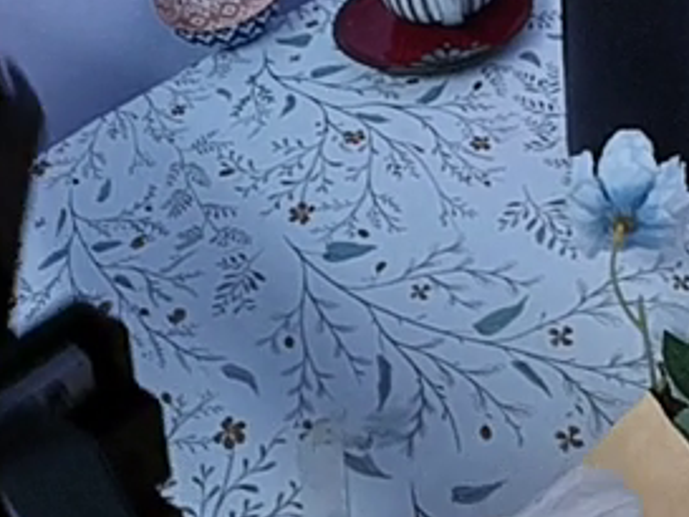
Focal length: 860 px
Q: Who's farther from the camera here, pixel [71, 344] or pixel [609, 59]?
[a] pixel [71, 344]
[b] pixel [609, 59]
A: b
Q: What is the distance between pixel [71, 344] and pixel [379, 480], measured point to point?
[a] 10.9 inches
[b] 18.6 inches
A: a
Q: How far apart are pixel [609, 59] and pixel [339, 480] in real space, point to point?
[a] 10.1 inches
[b] 6.6 inches
A: a
Q: closer to camera: pixel [167, 248] or pixel [339, 480]?
[a] pixel [339, 480]
[b] pixel [167, 248]
A: a
